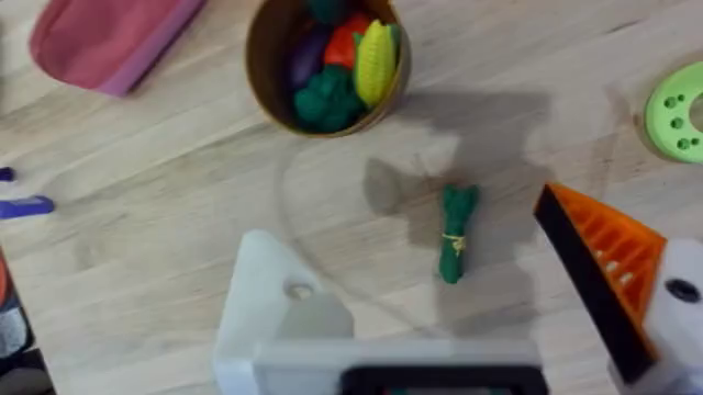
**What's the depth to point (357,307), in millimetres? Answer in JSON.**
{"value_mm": 451}

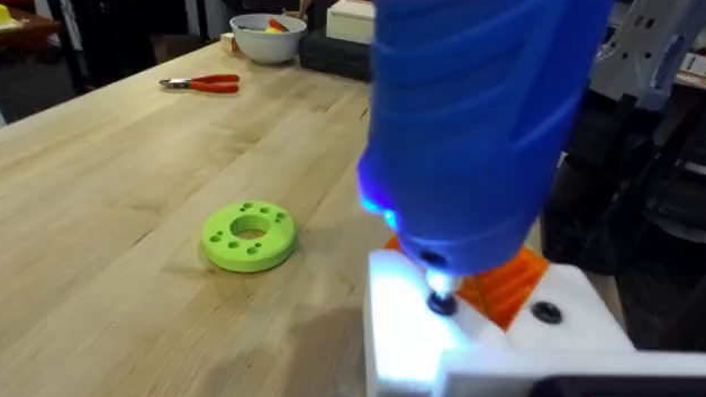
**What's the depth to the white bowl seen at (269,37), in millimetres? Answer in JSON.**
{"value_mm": 783}

